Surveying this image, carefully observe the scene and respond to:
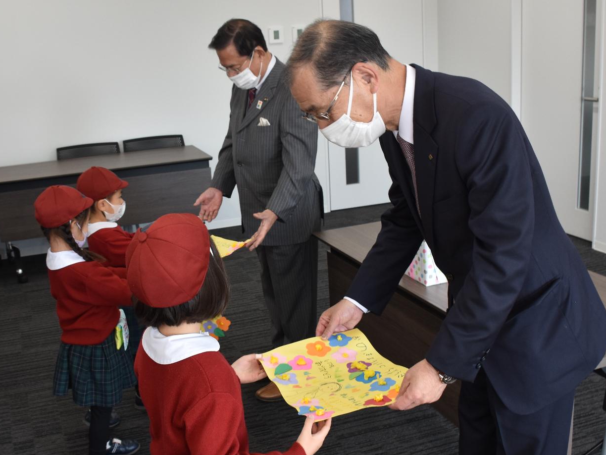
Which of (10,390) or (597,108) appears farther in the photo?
(597,108)

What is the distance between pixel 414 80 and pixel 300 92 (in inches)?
9.9

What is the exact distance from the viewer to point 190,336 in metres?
1.49

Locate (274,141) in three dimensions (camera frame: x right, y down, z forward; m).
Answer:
(-0.12, -0.35, 2.90)

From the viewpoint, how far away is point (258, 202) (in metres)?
3.06

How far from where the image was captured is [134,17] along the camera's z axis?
571 cm

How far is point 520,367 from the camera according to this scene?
5.07 feet

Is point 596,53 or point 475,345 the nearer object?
point 475,345

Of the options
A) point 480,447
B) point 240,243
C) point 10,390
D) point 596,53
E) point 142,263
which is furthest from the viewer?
point 596,53

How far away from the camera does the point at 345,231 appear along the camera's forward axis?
3250 mm

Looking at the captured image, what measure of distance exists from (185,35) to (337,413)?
194 inches

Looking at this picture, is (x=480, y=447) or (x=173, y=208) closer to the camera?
(x=480, y=447)

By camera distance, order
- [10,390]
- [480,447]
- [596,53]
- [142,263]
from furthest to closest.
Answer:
[596,53]
[10,390]
[480,447]
[142,263]

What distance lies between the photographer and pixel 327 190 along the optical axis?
6611 millimetres

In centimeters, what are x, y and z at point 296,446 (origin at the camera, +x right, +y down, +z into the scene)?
(-2, 47, 152)

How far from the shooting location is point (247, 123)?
296 centimetres

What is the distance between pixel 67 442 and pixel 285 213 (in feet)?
4.58

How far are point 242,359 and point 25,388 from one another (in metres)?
2.22

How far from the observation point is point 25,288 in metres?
5.05

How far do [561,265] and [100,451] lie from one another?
1.90 m

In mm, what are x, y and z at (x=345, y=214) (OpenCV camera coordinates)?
(394, -123, 6614)

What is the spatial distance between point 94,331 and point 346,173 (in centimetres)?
436

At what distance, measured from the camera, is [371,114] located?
1580 mm
